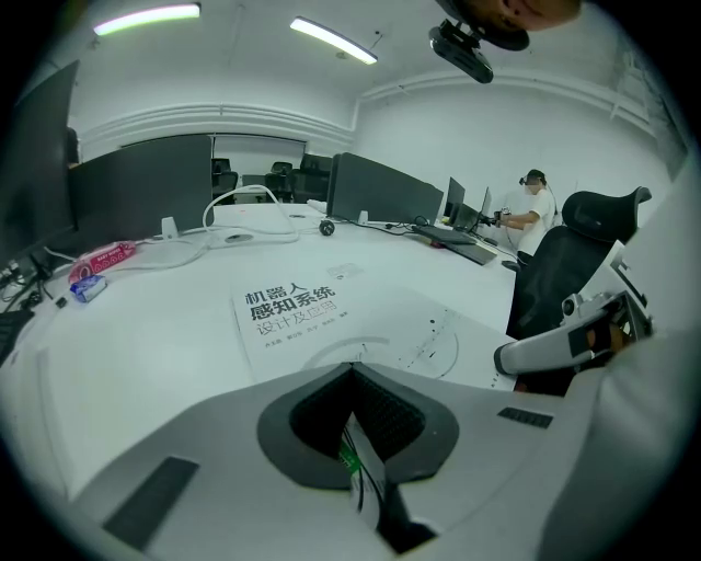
- Figure out whether the spot at (487, 274) or the spot at (468, 338) is nearer the camera.
- the spot at (468, 338)
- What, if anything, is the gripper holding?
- The gripper does not appear to be holding anything.
- So how far away from us is the book at (319, 319) in this picture, in cm?
- 16.0 centimeters
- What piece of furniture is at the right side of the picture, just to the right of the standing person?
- A black office chair
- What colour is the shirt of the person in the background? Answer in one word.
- White
- How far is the spot at (261, 176) to the book at (319, 319), in cm?
- 342.8 centimeters
